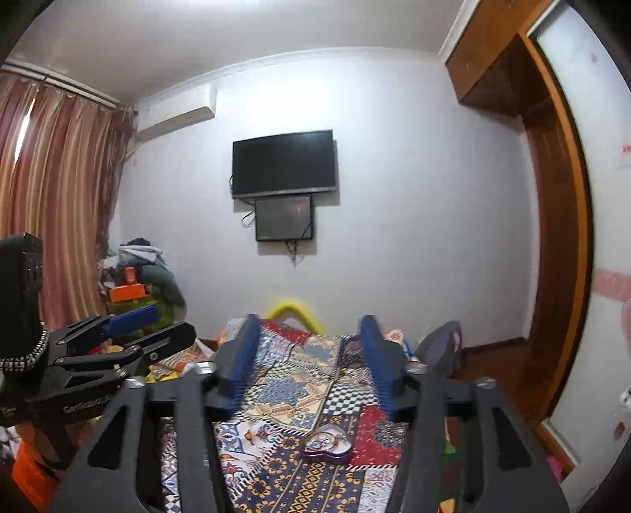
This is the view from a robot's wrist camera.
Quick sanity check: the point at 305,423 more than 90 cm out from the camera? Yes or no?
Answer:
No
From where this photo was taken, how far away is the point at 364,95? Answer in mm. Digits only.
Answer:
1478
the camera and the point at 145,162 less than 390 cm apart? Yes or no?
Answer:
Yes
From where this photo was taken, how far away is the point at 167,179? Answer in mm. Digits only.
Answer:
1757
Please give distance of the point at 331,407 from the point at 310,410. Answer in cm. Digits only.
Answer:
5.2
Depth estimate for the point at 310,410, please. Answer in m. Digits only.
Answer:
0.495
